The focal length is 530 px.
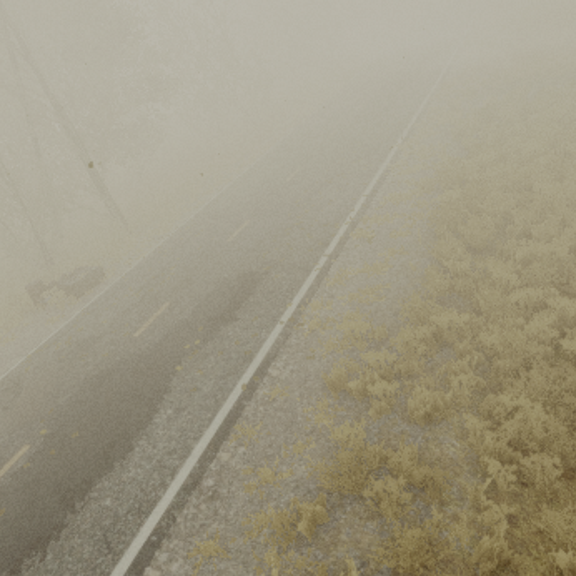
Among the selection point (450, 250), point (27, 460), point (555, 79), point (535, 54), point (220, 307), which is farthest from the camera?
point (535, 54)

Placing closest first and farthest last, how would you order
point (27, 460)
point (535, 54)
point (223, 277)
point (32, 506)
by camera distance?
point (32, 506), point (27, 460), point (223, 277), point (535, 54)

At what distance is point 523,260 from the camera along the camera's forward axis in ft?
36.3

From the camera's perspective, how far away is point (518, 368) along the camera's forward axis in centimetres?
864

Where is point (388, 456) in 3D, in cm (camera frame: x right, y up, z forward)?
(116, -205, 726)

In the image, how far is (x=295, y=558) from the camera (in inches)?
265

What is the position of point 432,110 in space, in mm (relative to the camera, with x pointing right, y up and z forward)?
(5818, 7533, 23089)

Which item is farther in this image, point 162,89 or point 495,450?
point 162,89

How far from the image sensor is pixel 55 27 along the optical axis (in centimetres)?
2579

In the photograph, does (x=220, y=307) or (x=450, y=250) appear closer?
(x=450, y=250)

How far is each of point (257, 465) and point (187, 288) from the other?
6.71 meters

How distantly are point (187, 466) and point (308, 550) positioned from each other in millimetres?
2379

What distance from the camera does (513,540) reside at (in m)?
6.55

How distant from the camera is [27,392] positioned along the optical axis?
11622 mm

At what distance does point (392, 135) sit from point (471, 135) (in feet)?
11.7

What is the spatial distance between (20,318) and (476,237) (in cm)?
1367

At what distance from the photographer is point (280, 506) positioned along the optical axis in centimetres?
743

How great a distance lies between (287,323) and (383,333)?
206 cm

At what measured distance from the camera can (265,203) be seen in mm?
18435

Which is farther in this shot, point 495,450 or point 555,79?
point 555,79

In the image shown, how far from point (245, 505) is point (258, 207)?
1220 cm

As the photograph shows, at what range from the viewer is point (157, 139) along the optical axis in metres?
31.5

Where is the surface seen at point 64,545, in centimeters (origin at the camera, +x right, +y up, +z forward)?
(-319, -359, 746)
